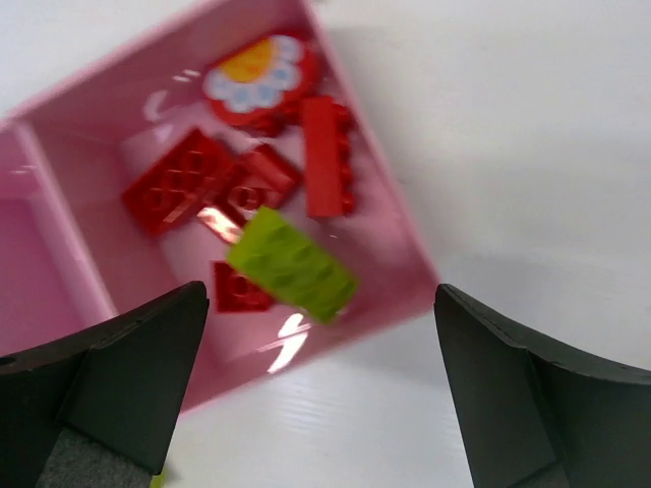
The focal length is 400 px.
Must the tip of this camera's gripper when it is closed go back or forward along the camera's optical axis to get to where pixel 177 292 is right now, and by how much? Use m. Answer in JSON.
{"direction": "back", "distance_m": 0.020}

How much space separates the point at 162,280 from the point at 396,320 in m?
0.147

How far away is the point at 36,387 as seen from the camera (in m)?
0.066

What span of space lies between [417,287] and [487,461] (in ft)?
0.457

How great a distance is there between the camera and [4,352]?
213mm

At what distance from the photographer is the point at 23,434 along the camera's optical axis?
0.064 m

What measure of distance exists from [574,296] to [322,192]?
162 millimetres

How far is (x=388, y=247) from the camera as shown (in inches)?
9.53

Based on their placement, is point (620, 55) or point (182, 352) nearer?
point (182, 352)

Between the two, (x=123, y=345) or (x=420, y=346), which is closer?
(x=123, y=345)

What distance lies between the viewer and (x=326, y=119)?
208 mm

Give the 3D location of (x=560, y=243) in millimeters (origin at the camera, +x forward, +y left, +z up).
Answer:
(235, -134, -1)

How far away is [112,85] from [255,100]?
7.0cm

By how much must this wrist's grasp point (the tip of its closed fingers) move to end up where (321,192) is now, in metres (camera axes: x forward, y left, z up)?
(0.062, 0.001, 0.045)

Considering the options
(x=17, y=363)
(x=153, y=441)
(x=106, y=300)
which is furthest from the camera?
(x=106, y=300)

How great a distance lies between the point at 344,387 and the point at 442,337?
0.435 ft

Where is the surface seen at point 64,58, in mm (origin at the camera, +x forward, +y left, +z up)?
(256, 176, 119)

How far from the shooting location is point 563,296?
0.237m

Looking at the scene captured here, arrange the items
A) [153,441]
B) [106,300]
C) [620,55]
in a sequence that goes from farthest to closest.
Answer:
[620,55] > [106,300] > [153,441]

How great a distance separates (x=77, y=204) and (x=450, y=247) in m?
0.204

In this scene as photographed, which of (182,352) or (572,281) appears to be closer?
(182,352)

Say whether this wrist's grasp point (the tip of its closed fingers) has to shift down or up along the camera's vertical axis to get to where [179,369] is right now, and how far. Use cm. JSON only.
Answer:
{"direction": "down", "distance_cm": 2.1}

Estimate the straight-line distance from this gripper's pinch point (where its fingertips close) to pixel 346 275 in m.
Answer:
0.067

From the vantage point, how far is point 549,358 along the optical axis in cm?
7.8

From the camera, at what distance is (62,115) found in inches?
7.78

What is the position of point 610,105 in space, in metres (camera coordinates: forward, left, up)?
(0.228, -0.159, 0.078)

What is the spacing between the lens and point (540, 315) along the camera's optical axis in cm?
23.9
